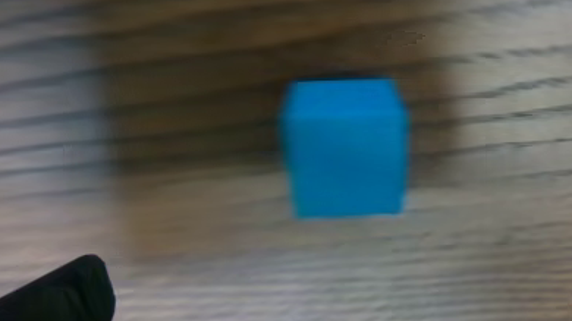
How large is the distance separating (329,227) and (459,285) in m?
0.05

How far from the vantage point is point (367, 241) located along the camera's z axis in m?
0.14

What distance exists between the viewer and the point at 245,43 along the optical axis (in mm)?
121

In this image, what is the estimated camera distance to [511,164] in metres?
0.13

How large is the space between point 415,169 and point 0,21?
0.367 feet

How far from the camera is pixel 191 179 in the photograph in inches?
5.42

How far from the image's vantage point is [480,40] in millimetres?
115

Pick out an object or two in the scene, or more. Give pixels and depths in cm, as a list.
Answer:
- blue cube (345, 148): 10.4 cm

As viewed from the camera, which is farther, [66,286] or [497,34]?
[497,34]

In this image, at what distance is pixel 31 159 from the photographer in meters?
0.14

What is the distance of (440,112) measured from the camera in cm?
12.4

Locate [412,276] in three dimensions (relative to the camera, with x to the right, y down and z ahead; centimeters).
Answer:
(3.9, 3.6, 14.5)

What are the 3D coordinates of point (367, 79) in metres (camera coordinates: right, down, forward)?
(0.021, -0.021, 0.121)

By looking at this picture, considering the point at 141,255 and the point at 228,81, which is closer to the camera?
the point at 228,81

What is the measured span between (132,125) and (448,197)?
0.291 ft

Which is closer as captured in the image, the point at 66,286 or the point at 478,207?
the point at 66,286

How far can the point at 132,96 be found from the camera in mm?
129

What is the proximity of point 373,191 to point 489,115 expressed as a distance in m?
0.04
